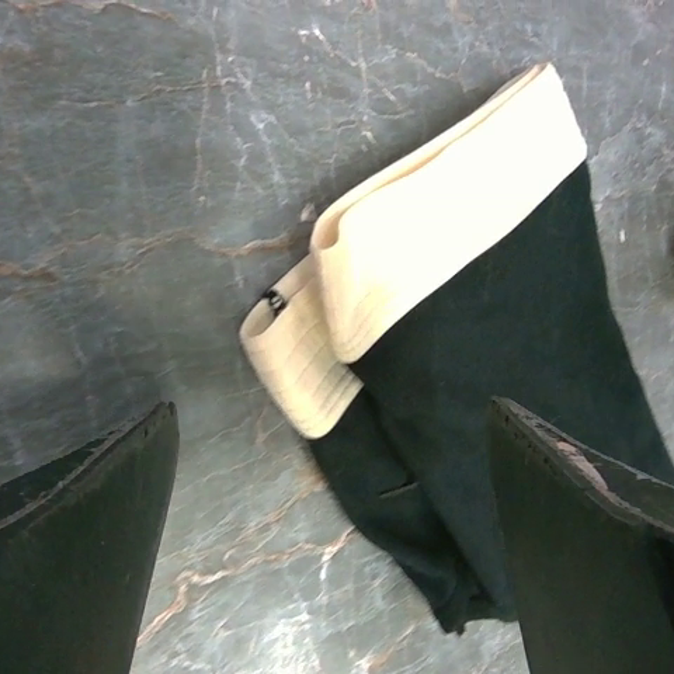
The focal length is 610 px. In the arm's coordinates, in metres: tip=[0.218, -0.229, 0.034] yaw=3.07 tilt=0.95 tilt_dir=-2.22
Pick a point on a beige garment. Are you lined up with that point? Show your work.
Beige garment: at (431, 211)
Going straight down, the gripper lands at: (296, 404)
Offset right in the picture ≈ 0.043 m
Offset up in the picture ≈ 0.051 m
Picture right, in the arm's axes = (cos(yaw), sin(yaw)) = (cos(3.07), sin(3.07)) = (-0.997, 0.072)
Picture up, in the arm's axes = (-sin(yaw), cos(yaw)) = (-0.072, -0.997)
Move = offset right × picture right + offset up × picture up = 0.043 × (-0.997, 0.072) + 0.051 × (-0.072, -0.997) = (-0.047, -0.048) m
Target = tip + move = (0.218, -0.229) + (-0.047, -0.048) = (0.171, -0.277) m
Distance to move = √((-0.047)² + (-0.048)²) = 0.067 m
Lined up (within 0.02 m)? 0.067 ≥ 0.02, so no
